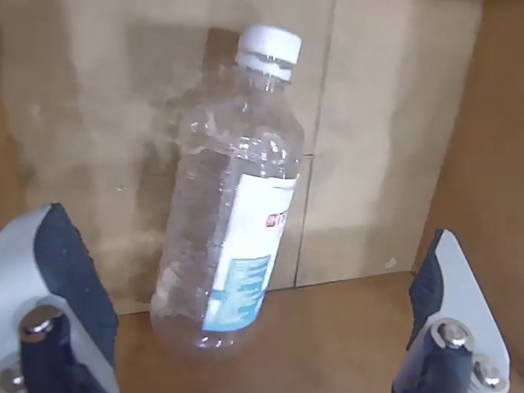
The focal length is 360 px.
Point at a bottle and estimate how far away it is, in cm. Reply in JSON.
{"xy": [237, 147], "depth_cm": 16.2}
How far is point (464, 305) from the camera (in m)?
0.089
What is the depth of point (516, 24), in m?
0.207
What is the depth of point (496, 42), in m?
0.220
